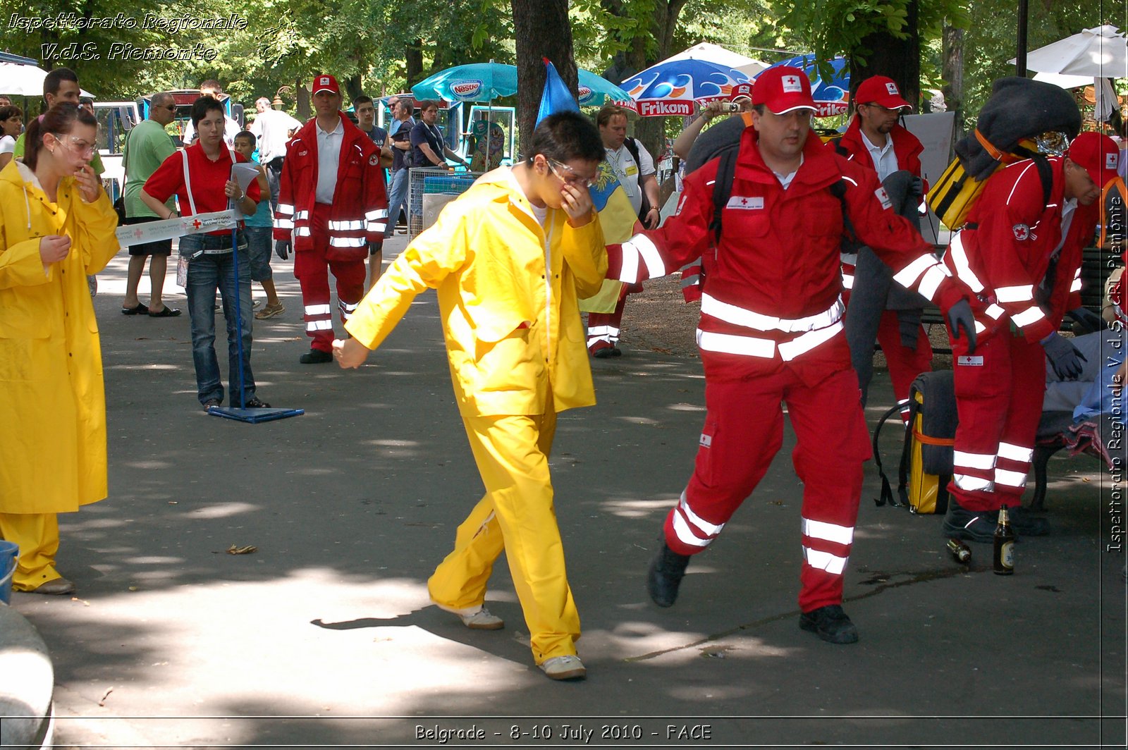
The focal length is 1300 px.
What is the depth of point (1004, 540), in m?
5.71
